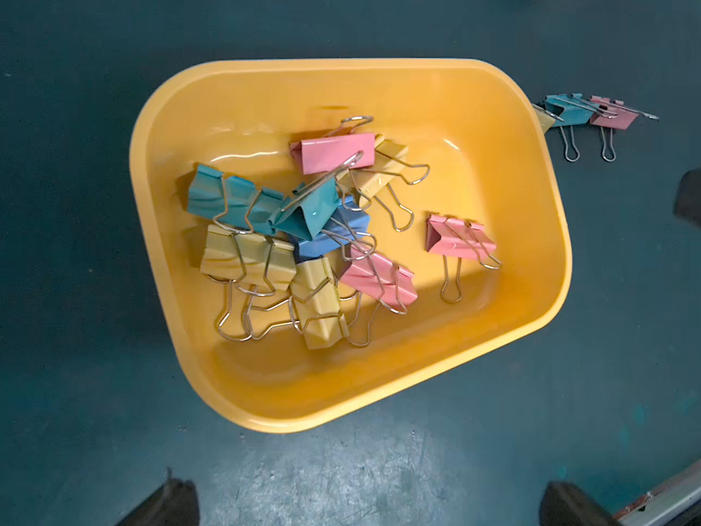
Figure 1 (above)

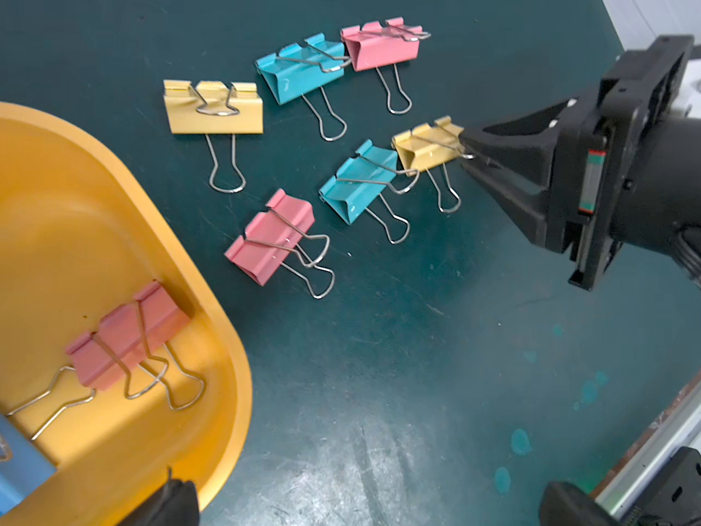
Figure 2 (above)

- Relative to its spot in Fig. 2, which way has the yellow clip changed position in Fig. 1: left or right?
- Right
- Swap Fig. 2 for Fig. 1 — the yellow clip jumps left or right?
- Right
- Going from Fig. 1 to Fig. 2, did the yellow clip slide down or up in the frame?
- Up
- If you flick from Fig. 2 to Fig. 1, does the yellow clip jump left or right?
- Right
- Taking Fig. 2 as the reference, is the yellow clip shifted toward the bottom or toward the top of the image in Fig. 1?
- Toward the bottom
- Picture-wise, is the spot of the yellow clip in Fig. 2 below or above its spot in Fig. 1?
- Above
